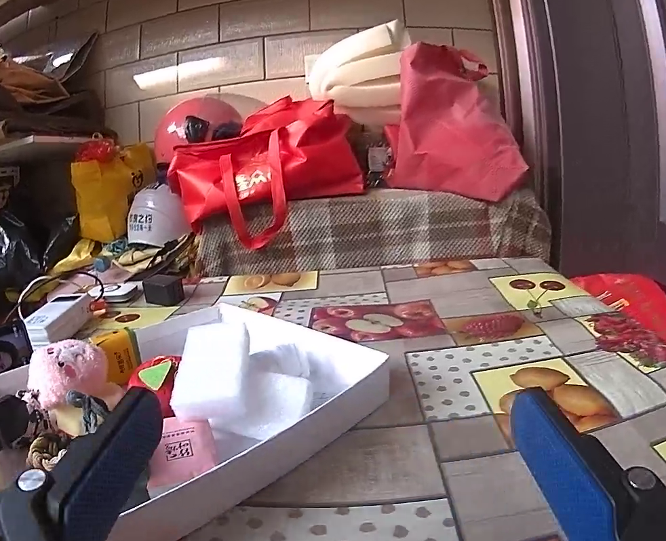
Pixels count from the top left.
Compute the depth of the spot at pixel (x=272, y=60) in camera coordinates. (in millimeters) Depth: 1090 millimeters.
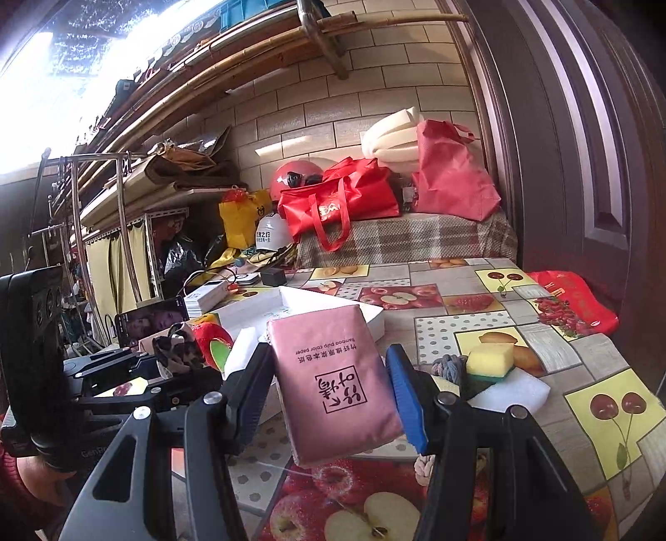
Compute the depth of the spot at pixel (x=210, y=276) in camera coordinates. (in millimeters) Depth: 1115 millimeters.
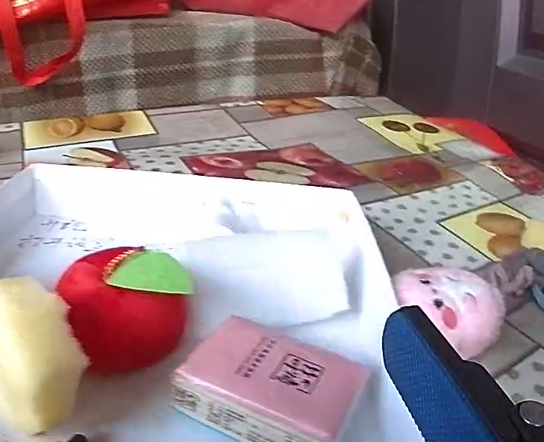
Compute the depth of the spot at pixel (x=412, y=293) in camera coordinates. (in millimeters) Depth: 247 millimeters.
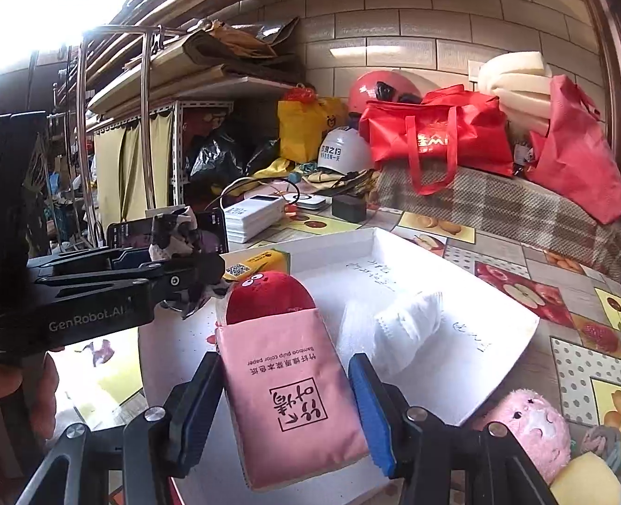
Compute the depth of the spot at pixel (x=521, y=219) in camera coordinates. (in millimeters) Depth: 558 millimeters.
